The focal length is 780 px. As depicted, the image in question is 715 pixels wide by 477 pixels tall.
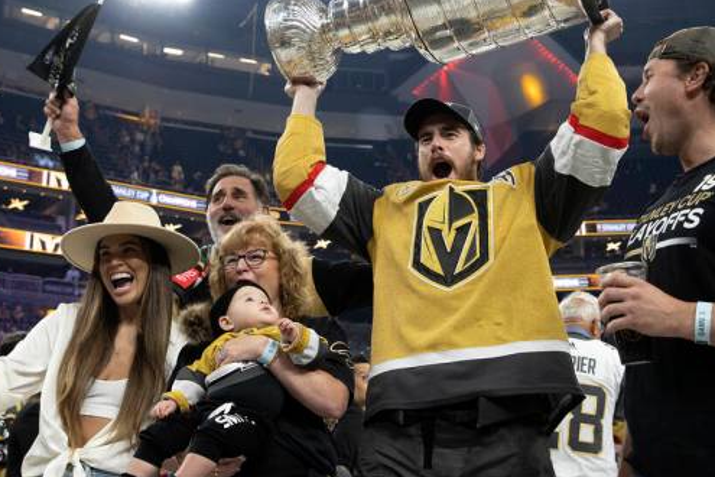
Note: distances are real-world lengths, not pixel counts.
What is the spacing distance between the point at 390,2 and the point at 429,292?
989 millimetres

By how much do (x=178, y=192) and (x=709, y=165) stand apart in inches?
971

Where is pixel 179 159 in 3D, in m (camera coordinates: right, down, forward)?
(-6.39, -2.84, 28.37)

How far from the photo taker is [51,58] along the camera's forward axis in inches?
121

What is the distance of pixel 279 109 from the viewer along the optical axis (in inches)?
1153

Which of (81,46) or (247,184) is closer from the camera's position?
(81,46)

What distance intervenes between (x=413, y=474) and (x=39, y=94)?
88.2 ft

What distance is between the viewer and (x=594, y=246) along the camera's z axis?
28.7 m

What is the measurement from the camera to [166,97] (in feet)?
92.9

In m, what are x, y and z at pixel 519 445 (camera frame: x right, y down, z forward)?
(0.40, 0.51, 1.96)

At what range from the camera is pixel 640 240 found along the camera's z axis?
2130 millimetres

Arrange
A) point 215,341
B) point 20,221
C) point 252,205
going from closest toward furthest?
point 215,341 < point 252,205 < point 20,221

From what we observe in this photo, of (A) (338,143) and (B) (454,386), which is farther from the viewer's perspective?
(A) (338,143)

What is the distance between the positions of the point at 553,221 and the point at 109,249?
5.25 ft

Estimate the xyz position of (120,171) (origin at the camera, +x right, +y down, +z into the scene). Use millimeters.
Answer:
(-7559, -2156, 25264)

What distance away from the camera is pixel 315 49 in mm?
2665

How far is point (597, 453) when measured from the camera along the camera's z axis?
4247mm

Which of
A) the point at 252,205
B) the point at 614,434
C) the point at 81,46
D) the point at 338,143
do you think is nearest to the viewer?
the point at 81,46

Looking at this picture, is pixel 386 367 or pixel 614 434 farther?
pixel 614 434

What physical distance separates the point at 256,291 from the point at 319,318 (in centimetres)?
25

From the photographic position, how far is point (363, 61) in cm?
3072

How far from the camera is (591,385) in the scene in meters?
4.34

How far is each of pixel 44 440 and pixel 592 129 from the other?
191 centimetres
